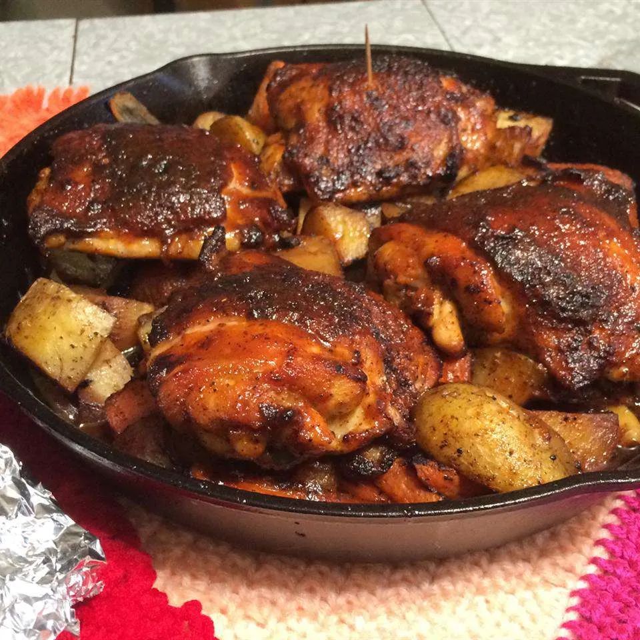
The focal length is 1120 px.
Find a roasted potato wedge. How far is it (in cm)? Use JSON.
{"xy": [489, 439], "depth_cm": 38.8}
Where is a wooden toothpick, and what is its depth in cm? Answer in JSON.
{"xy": [369, 59], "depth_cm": 47.9}
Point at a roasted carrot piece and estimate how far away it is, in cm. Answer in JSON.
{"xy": [446, 479], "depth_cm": 39.2}
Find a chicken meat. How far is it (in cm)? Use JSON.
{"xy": [385, 127], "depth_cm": 48.1}
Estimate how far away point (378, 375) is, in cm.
39.2
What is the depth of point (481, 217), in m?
0.43
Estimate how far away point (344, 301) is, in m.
0.40
